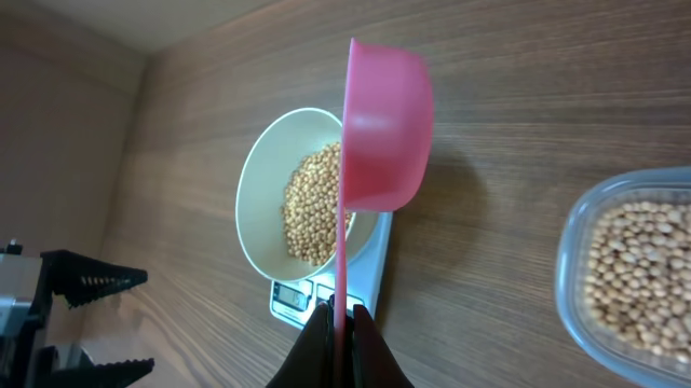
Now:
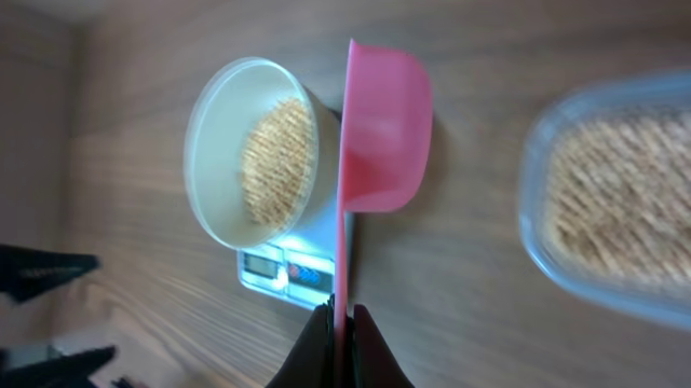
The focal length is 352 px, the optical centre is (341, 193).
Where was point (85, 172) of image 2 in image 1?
[138, 187]
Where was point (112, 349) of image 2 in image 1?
[152, 363]
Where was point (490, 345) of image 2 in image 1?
out of view
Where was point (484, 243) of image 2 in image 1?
[516, 302]
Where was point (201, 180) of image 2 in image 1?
[247, 209]
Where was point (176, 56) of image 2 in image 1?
[236, 92]
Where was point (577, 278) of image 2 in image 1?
[611, 352]
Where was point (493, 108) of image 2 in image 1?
[534, 171]
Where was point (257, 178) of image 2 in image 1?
[299, 214]
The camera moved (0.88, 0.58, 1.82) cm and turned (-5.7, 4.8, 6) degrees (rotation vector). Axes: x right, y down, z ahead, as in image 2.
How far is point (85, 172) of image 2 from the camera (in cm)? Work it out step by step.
Same point in image 1: (138, 187)
Lens distortion: small
Corrected for the turn = (138, 187) rotated by (5.7, -4.8, -6) degrees = (94, 175)
Parallax in x = 94 - 85 = 9 px, too small to triangulate
Estimated depth ≈ 77.7 cm
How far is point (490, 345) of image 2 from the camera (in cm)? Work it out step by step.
Same point in image 1: out of view, so can't triangulate
Estimated depth ≈ 28.0 cm
